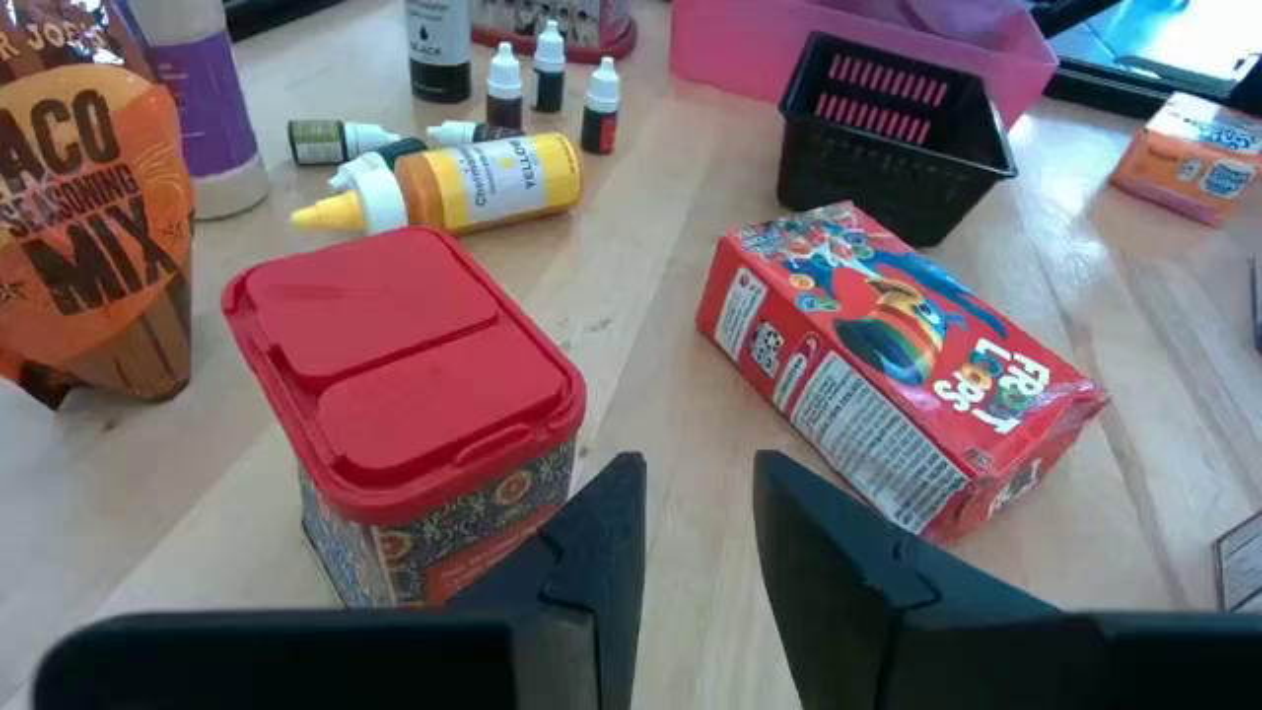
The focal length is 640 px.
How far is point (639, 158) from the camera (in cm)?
35.3
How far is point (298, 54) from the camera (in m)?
0.387
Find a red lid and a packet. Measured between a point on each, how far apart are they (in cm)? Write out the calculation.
Red lid: pixel (422, 387), depth ≈ 11.3 cm
Packet: pixel (93, 176), depth ≈ 16.1 cm
Offset in the image plane ≈ 11.3 cm
Depth offset = 16.1 - 11.3 = 4.8 cm
Distance = √(offset in the image plane² + depth offset²) = √(11.3² + 4.8²) = 12.3 cm
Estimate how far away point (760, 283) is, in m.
0.215
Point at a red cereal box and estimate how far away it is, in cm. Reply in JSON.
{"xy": [939, 407], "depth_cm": 18.5}
